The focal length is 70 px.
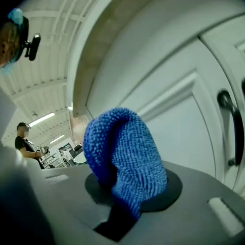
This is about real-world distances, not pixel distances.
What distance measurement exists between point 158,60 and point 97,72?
5.00 inches

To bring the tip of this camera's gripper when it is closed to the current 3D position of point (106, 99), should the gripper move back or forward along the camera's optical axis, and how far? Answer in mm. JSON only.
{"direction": "forward", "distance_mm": 50}

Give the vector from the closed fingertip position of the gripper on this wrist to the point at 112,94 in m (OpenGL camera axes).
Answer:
(-0.034, 0.107, -0.031)

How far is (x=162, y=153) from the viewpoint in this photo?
121 mm

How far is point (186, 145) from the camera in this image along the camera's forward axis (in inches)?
3.31

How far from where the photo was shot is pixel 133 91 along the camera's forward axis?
0.351ft

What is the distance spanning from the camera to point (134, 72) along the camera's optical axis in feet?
0.30

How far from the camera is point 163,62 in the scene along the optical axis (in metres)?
0.06

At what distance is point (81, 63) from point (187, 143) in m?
0.22

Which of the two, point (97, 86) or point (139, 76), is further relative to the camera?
point (97, 86)

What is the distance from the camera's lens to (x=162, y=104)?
0.09m

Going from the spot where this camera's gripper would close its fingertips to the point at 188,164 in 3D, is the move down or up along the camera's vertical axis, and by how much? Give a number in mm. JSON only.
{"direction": "down", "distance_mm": 31}

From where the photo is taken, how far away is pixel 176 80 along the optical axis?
6.3cm

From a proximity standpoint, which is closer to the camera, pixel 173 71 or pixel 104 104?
pixel 173 71

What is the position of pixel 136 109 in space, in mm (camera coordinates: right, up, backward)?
(23, 22, -118)

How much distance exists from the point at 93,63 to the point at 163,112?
154 millimetres

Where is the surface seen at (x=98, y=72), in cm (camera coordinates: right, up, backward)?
(-5.5, 10.7, -13.9)

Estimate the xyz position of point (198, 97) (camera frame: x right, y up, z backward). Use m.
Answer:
(0.088, 0.030, -0.054)

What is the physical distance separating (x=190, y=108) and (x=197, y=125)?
2.7cm

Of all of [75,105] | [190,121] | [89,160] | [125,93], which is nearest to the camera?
[89,160]

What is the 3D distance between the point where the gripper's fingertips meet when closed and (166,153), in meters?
0.07

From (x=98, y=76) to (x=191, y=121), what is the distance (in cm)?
19.4

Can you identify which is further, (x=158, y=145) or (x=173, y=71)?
(x=158, y=145)

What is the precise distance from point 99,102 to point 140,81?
118 millimetres

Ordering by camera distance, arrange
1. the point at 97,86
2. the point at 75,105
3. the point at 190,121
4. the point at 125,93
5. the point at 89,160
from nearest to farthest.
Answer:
1. the point at 89,160
2. the point at 190,121
3. the point at 125,93
4. the point at 97,86
5. the point at 75,105

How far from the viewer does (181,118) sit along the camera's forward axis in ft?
0.26

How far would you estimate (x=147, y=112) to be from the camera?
10.6 centimetres
